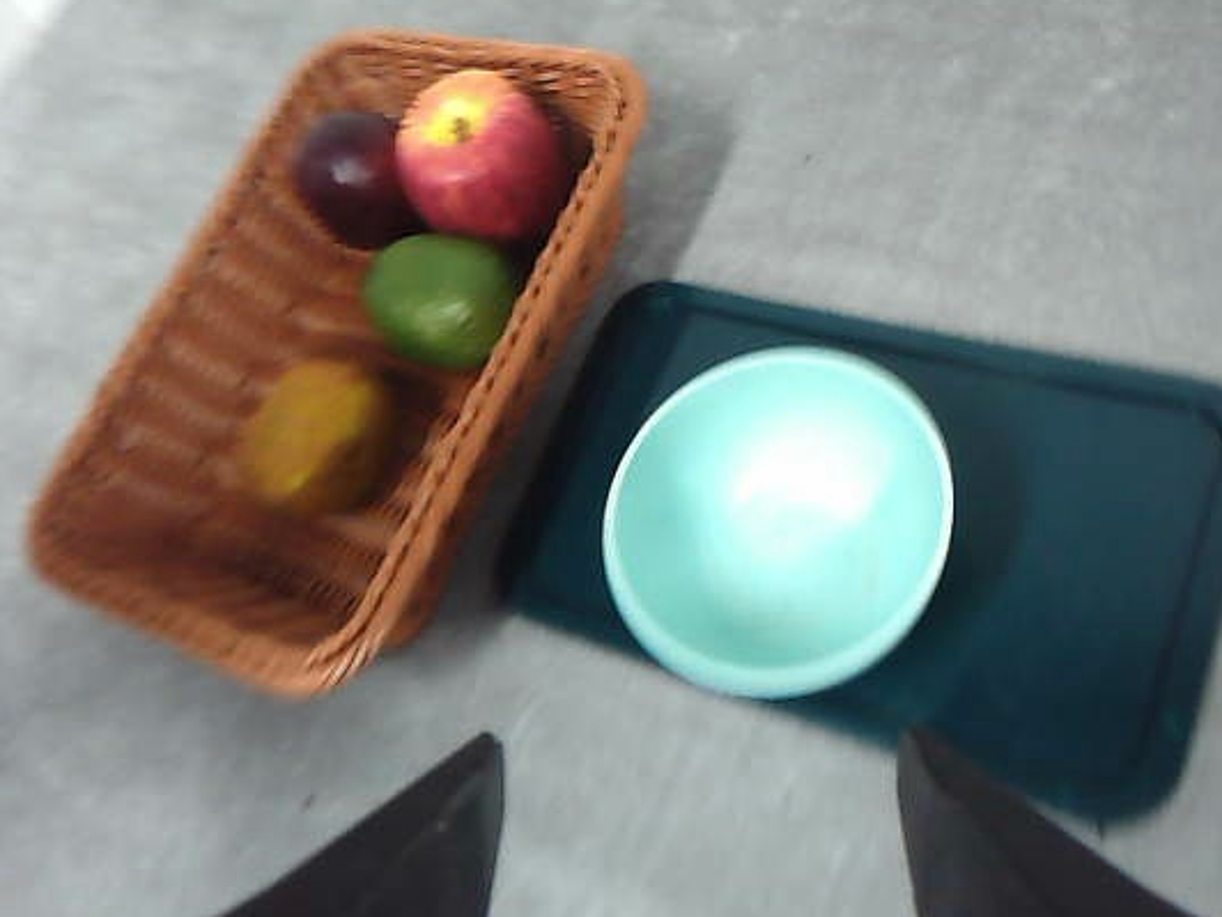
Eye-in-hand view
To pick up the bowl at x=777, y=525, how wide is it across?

around 11.7 cm

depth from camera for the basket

around 44.8 cm

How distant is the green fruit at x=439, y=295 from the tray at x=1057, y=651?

around 27.8 cm

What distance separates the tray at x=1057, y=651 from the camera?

around 36.0 cm

